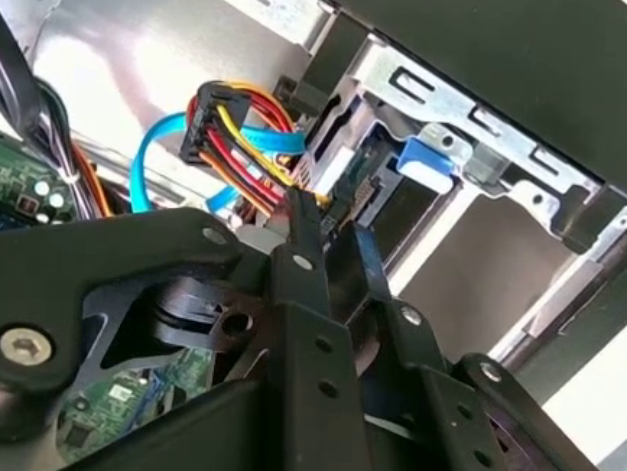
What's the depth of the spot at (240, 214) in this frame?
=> Somewhere near 272 mm.
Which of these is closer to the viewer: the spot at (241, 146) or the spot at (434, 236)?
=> That's the spot at (241, 146).
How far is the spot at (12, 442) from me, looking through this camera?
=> That's 66 mm.
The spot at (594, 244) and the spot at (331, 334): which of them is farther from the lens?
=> The spot at (594, 244) is deeper.
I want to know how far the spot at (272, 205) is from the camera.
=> Looks like 160 mm.
